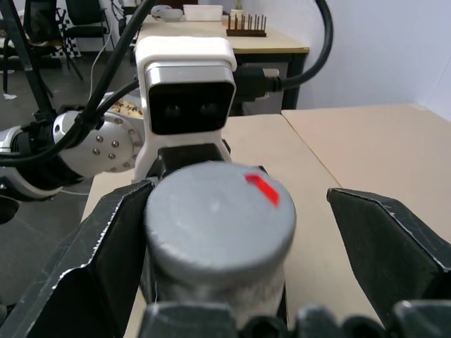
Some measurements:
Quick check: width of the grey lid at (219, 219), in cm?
That'd be about 4.4 centimetres.
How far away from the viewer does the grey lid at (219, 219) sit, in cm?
Roughly 8.1 centimetres from the viewpoint.
